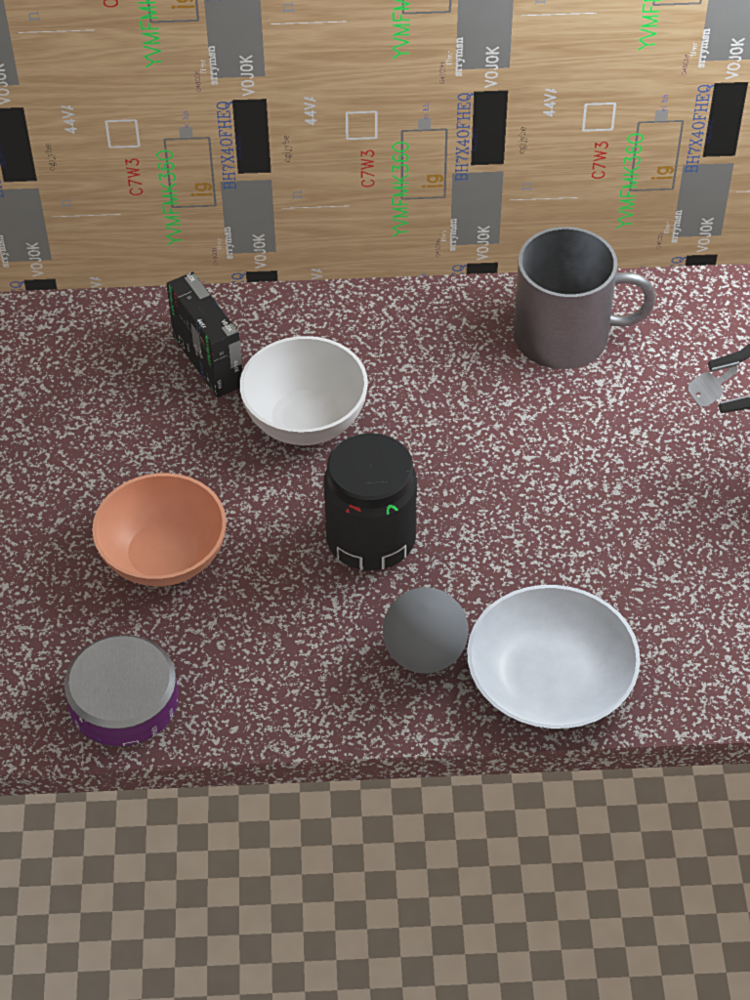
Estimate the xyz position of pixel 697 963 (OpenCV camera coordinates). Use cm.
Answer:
(38.2, 54.8, 237.7)

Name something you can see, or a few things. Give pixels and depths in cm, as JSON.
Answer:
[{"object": "key", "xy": [709, 387], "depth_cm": 161.5}, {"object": "jar", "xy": [370, 501], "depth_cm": 156.7}]

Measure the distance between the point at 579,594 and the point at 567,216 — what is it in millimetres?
635

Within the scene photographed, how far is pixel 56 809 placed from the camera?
2.511 m

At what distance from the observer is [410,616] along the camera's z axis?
153.5 centimetres

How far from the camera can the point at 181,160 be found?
2021 mm

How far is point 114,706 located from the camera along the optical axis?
1.520 m

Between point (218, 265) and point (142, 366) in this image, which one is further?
point (218, 265)

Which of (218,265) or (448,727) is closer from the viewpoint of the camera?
(448,727)

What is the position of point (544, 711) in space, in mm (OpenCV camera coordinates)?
(131, 163, 1550)

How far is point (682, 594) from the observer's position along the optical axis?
1624mm

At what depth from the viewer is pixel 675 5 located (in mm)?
1897

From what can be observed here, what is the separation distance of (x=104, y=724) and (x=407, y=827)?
3.398ft

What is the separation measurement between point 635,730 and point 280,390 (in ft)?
1.456

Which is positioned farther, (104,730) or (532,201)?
(532,201)

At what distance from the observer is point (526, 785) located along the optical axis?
99.49 inches

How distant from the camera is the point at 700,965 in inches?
93.51

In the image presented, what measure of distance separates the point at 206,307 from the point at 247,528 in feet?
0.666
